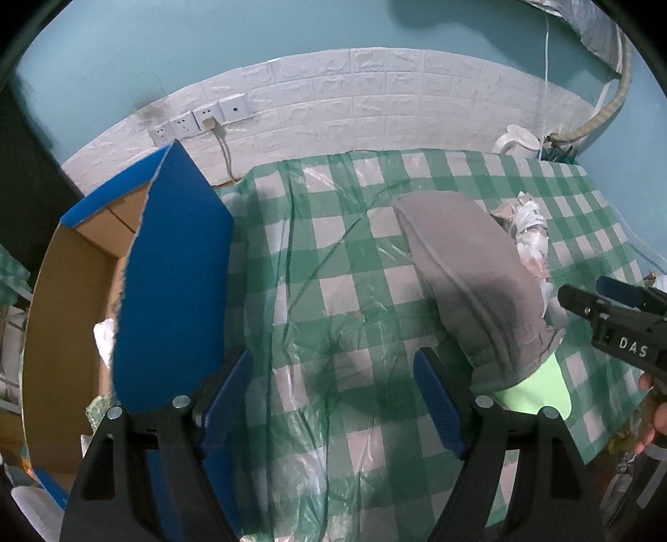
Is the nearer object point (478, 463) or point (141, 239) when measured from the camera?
point (478, 463)

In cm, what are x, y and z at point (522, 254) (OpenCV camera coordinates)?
(18.7, -2.7, 20.0)

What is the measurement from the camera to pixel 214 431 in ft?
0.215

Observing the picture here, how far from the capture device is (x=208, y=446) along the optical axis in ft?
0.198

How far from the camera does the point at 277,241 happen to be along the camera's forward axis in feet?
0.769

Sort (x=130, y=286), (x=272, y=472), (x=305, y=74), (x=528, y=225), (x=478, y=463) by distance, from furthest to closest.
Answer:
(x=305, y=74) → (x=528, y=225) → (x=272, y=472) → (x=130, y=286) → (x=478, y=463)

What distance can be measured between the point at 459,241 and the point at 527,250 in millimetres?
82

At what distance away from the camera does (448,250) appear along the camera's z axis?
0.660 feet

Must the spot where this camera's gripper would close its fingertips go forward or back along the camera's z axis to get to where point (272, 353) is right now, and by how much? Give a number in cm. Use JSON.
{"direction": "forward", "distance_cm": 5.9}

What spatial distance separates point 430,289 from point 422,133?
0.698 metres

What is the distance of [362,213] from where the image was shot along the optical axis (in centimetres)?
25.5

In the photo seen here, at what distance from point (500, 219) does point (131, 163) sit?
3.363ft

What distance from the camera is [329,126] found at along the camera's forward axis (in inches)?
26.01

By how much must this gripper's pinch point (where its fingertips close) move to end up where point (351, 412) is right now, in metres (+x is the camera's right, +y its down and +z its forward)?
(0.015, 0.065, 0.045)

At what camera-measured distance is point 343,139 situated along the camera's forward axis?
70.7 cm

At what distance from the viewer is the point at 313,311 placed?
0.210m

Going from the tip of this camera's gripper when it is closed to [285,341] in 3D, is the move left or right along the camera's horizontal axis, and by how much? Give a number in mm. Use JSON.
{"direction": "left", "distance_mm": 36}

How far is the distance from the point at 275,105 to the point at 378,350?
0.685m

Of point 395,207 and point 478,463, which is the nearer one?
point 478,463

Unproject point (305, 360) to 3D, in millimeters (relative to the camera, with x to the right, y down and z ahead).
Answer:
(-21, 61, 191)

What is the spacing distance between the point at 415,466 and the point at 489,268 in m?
0.165

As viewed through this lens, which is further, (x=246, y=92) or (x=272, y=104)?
(x=272, y=104)

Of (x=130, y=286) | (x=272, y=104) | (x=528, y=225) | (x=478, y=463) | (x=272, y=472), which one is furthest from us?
(x=272, y=104)

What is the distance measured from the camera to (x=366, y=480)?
14.8cm

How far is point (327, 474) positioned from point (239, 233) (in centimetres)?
22.9

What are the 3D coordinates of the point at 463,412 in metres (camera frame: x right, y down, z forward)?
(0.042, 0.042, 0.065)

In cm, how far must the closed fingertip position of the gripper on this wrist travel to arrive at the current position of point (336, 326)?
7.5
